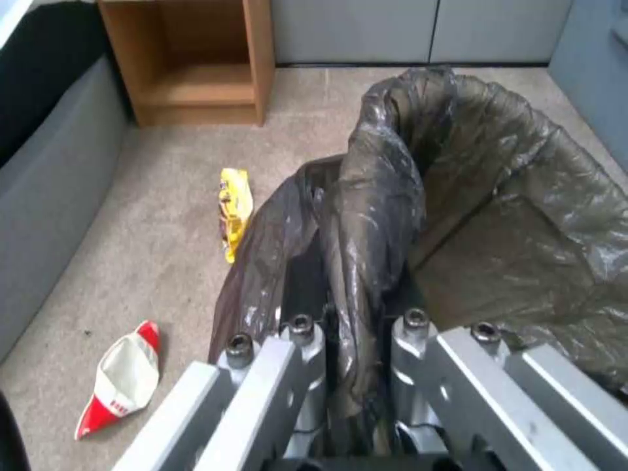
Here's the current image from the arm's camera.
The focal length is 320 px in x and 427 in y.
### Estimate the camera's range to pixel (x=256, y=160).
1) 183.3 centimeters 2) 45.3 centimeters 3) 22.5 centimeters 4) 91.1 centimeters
4

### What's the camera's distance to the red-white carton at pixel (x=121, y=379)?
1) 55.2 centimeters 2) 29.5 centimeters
1

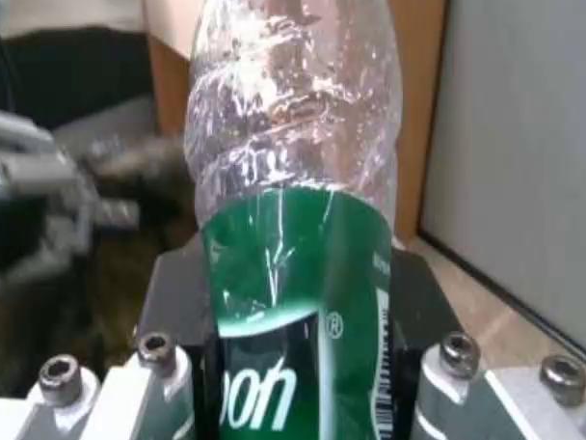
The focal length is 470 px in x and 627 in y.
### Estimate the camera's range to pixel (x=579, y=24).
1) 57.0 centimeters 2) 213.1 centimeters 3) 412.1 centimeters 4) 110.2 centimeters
1

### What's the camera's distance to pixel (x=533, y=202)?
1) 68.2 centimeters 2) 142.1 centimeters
1

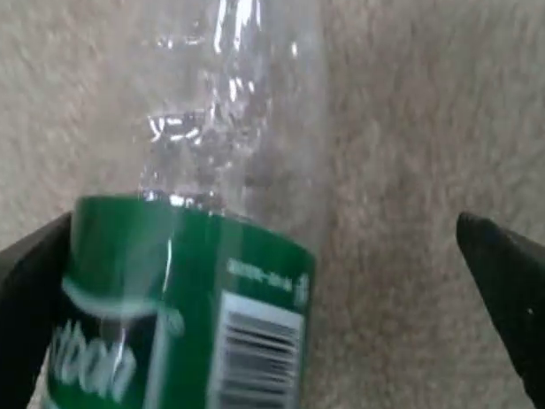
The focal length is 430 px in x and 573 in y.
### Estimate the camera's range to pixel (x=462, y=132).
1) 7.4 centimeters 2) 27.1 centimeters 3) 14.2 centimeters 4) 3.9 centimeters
3

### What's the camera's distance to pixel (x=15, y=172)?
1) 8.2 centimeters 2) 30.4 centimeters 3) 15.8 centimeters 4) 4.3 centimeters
3

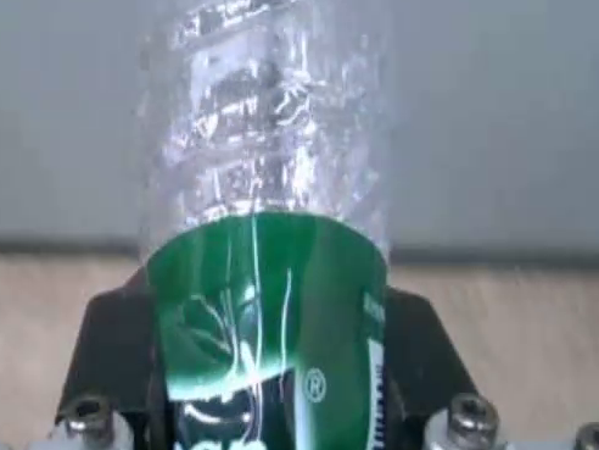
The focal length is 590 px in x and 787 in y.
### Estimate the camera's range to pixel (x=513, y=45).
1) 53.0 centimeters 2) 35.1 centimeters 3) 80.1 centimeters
1

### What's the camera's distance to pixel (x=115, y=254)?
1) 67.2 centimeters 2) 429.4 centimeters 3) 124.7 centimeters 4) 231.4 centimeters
1

